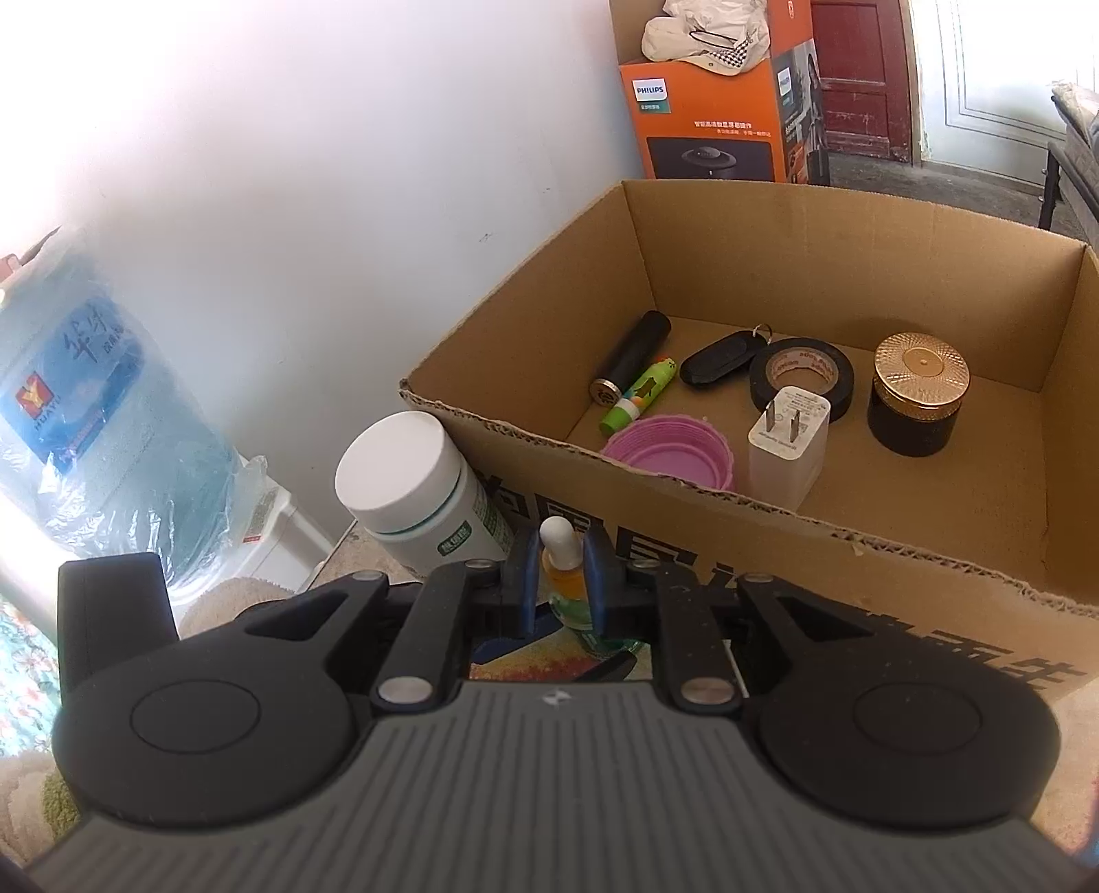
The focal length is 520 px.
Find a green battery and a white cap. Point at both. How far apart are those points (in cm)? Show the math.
Green battery: at (654, 379), depth ≈ 31.5 cm
White cap: at (402, 466), depth ≈ 18.9 cm
Gap across the image ≈ 12.7 cm
Depth gap = 31.5 − 18.9 = 12.6 cm
Distance = √(gap across the image² + depth gap²) = √(12.7² + 12.6²) = 17.9 cm
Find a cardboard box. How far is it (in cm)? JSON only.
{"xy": [970, 544], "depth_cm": 18.9}
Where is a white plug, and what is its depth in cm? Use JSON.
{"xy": [788, 438], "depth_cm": 21.4}
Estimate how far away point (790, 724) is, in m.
0.047
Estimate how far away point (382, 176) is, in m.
0.820
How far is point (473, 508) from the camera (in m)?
0.205
